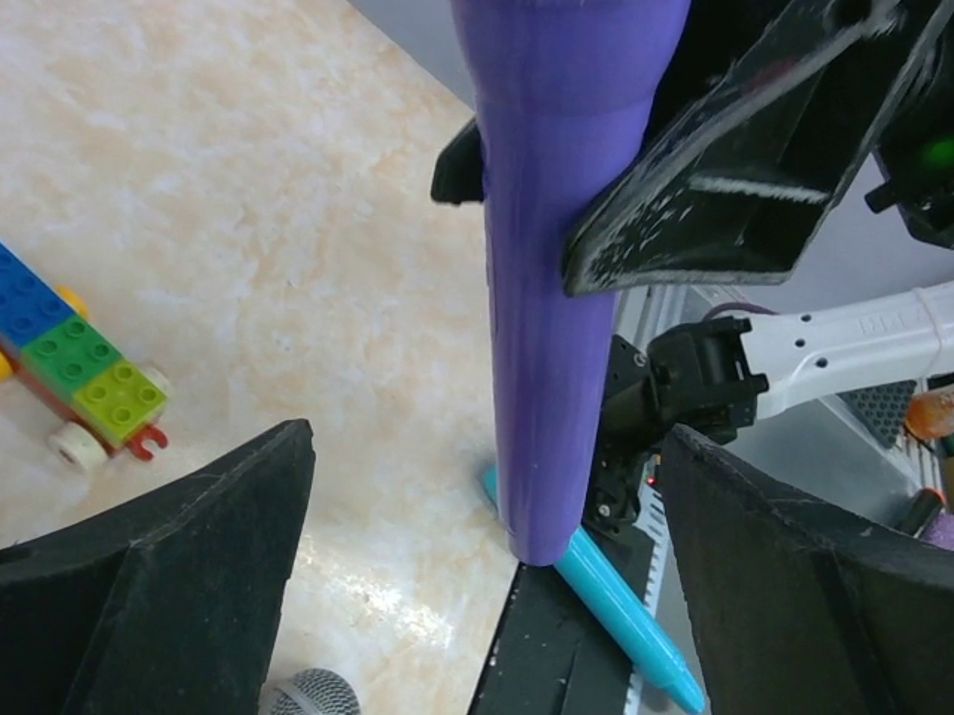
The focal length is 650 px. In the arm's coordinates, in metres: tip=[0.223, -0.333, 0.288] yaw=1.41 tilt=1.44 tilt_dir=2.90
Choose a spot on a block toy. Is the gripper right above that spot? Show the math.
Block toy: at (46, 350)
Going straight down, the gripper lands at: (220, 615)
Gap right in the picture ≈ -0.116 m
Gap up in the picture ≈ 0.105 m
Picture right, in the arm's axes = (cos(yaw), sin(yaw)) = (cos(1.41), sin(1.41)) = (0.160, 0.987)
Picture up, in the arm's axes = (-sin(yaw), cos(yaw)) = (-0.987, 0.160)
Move = gap right · picture right + gap up · picture up = -0.116 · (0.160, 0.987) + 0.105 · (-0.987, 0.160) = (-0.122, -0.098) m
Goal = tip + move = (0.223, -0.333) + (-0.122, -0.098) = (0.101, -0.431) m
Distance to move = √((-0.122)² + (-0.098)²) = 0.156 m
Lined up (within 0.02 m)? 0.156 ≥ 0.02, so no
